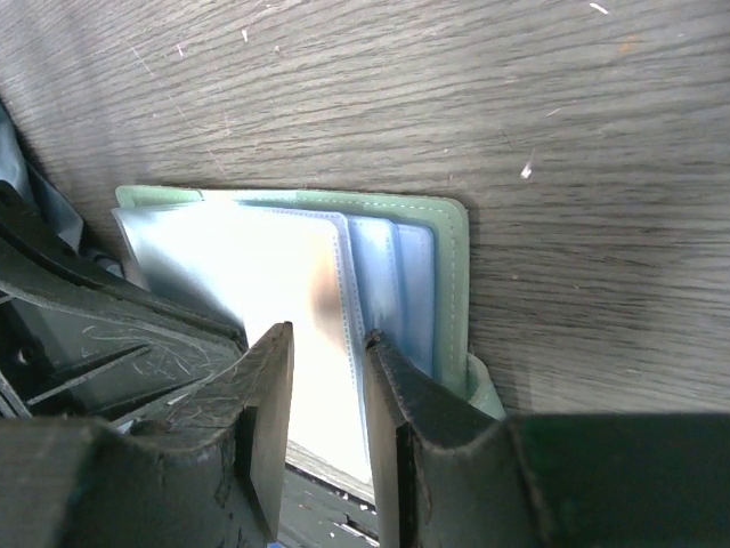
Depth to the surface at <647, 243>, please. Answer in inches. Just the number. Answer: 4.0
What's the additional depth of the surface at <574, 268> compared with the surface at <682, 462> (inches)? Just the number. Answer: 3.1
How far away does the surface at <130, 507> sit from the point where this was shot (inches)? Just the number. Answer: 1.6
